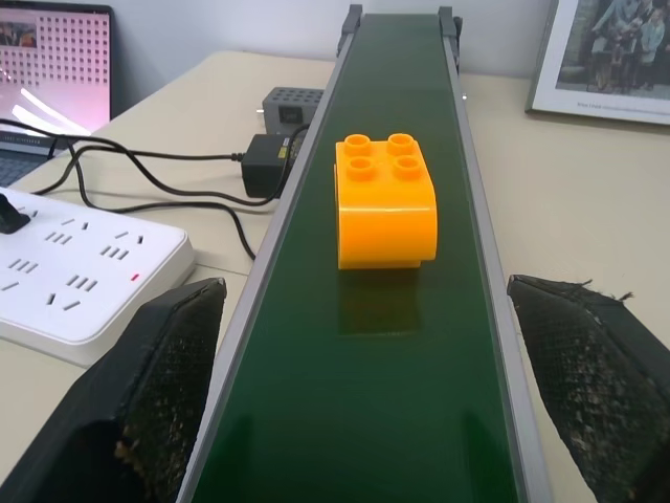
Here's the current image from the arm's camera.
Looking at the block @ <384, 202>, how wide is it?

3.2 centimeters

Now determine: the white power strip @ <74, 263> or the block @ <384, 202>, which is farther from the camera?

the white power strip

